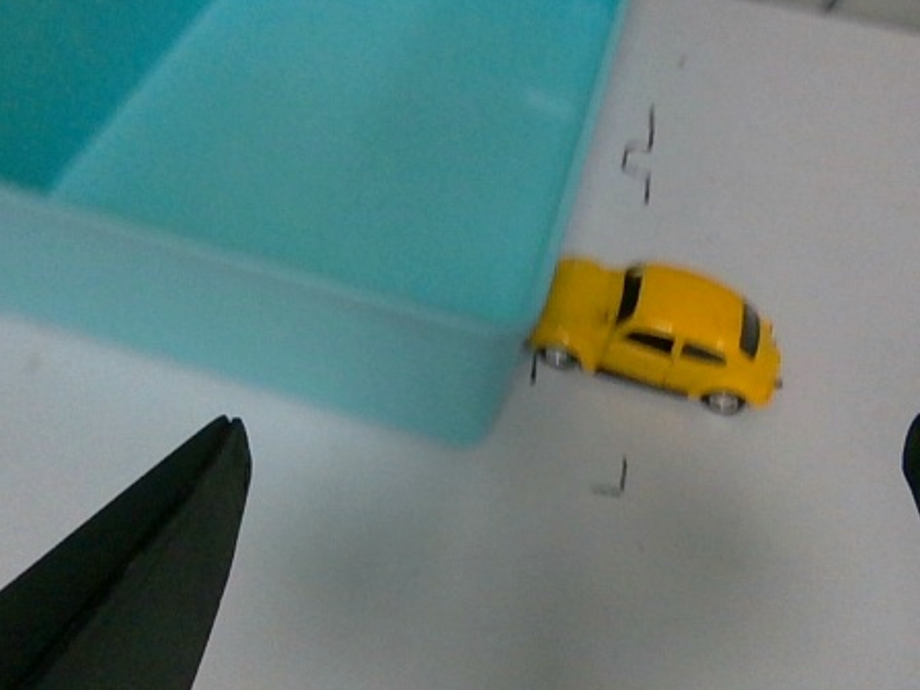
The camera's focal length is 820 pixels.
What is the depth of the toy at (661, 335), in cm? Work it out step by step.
Actual span: about 4.8 cm
Endpoints: (648, 383), (680, 270)
Apparent span = sqrt((680 - 648)^2 + (383 - 270)^2) = 117 px
Depth = focal length * actual span / apparent span = 820 * 4.8 / 117 = 33.6 cm
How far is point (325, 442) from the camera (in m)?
0.32
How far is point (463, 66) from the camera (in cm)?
49.4
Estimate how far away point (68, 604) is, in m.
0.07
